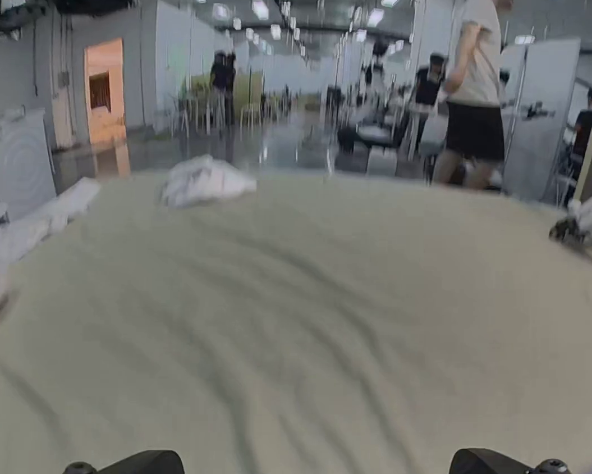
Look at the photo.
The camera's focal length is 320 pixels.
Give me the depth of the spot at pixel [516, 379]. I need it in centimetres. 27.5 centimetres
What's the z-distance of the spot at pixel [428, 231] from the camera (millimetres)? 637 millimetres
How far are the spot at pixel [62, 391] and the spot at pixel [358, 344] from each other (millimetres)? 326 millimetres
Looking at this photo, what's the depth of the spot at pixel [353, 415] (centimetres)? 24.2 centimetres
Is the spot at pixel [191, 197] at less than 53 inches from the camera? yep
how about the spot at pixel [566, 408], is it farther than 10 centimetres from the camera yep
